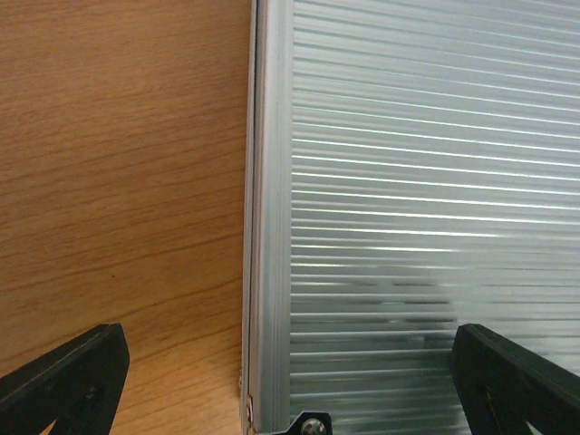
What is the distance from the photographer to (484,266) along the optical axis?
111 millimetres

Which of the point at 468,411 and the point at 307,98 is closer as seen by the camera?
the point at 468,411

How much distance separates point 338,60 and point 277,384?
0.104 metres

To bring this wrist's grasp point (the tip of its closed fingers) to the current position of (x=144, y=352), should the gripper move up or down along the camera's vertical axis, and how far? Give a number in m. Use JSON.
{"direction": "down", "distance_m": 0.019}

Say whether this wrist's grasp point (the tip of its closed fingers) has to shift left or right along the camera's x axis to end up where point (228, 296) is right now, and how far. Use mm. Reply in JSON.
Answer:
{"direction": "left", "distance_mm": 25}

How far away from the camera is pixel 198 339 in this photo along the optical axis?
0.472ft

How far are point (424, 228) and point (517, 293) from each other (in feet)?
0.118

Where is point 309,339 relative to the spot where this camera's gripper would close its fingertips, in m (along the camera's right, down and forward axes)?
(0.005, -0.002, 0.000)

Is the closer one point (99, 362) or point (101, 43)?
point (99, 362)

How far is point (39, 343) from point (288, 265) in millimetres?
108

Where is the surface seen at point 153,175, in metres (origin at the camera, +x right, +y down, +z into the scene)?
(-0.057, -0.019, 0.151)

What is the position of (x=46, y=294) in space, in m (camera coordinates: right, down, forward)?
(-0.093, 0.029, 0.137)

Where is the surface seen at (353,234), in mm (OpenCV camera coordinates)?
(20, 4, 105)

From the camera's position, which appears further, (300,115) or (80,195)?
(80,195)

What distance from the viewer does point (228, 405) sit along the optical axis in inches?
5.59

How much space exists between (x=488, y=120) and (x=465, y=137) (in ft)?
0.045

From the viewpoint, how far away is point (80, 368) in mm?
75

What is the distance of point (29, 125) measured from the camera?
0.145 m

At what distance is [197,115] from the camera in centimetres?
15.9

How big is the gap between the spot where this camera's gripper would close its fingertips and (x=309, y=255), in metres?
0.025

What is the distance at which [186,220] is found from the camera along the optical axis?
0.151 meters

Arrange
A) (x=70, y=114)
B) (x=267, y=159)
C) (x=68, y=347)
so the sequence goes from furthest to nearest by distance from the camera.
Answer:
(x=70, y=114)
(x=267, y=159)
(x=68, y=347)

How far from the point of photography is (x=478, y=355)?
8.2cm

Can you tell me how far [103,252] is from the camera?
143 mm

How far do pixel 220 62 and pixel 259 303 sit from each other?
0.123 meters

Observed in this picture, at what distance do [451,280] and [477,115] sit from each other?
0.062m

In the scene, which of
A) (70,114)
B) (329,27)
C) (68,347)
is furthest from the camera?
(70,114)
